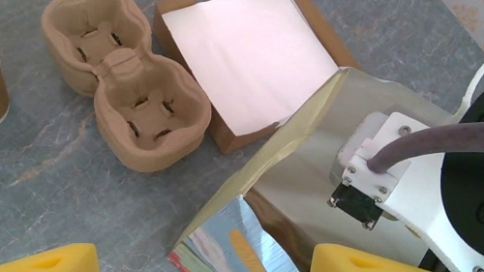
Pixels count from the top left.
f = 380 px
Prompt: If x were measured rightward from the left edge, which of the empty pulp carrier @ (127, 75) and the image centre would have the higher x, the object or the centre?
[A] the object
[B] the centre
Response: [B]

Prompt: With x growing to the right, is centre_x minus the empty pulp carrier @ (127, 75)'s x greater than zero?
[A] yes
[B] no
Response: [A]

